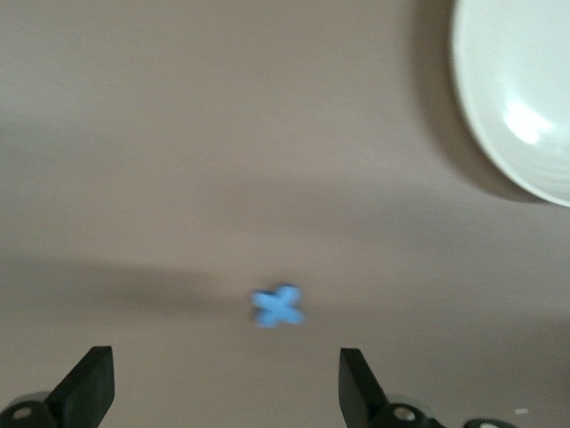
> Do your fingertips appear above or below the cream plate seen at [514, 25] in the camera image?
below
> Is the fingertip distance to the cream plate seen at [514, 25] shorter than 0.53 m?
yes
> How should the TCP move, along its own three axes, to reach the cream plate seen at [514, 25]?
0.148 m right, then 0.160 m up, then 0.058 m forward
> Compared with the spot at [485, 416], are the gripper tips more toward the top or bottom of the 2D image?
top
